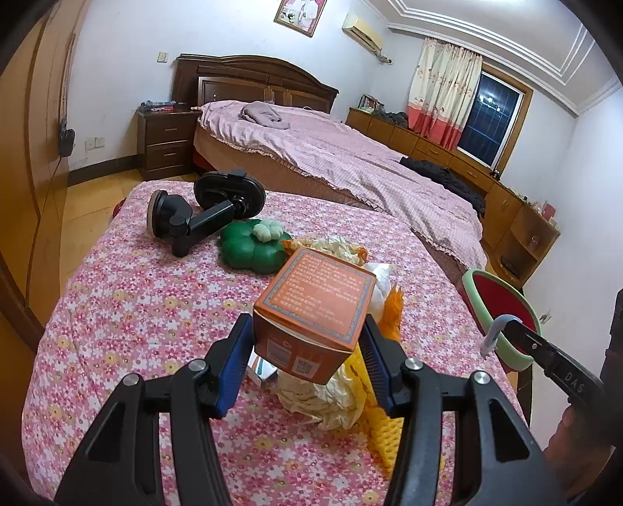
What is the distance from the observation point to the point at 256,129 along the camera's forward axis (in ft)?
4.063

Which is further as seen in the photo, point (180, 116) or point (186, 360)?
point (180, 116)

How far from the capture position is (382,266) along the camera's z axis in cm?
31.1

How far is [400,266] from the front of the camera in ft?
1.228

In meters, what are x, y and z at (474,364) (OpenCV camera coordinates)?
(0.220, 0.142, 0.240)

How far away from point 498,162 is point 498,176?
0.235m

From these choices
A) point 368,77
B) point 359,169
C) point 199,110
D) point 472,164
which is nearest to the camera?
point 359,169

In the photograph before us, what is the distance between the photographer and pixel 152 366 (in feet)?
0.503

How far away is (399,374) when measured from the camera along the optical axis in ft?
0.233

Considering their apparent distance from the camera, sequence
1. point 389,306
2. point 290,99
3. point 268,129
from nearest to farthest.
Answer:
point 389,306 < point 268,129 < point 290,99

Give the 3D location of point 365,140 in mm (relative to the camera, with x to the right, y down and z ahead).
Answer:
(543, -1113, 2046)

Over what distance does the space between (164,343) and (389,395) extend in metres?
0.190

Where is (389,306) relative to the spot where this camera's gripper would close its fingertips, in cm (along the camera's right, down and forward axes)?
(7.7, 1.1, 8.3)

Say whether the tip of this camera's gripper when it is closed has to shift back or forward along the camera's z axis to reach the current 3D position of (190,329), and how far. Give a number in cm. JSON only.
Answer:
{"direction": "forward", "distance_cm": 6.5}

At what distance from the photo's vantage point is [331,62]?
2.249m

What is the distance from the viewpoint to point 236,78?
163.2cm

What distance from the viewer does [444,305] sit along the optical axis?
322mm

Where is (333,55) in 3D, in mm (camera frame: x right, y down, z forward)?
(300, -2502, 2169)

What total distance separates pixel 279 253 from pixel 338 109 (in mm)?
3416

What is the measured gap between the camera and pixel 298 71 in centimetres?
200.1

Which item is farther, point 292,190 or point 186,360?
point 292,190

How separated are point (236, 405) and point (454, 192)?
1.776 meters

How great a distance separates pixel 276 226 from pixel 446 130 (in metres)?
3.327

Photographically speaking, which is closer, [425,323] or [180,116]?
[425,323]

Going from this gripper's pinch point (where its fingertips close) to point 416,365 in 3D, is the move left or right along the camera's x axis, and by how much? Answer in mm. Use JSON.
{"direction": "right", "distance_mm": 38}

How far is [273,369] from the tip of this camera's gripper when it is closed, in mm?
71

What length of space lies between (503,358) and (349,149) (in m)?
1.469
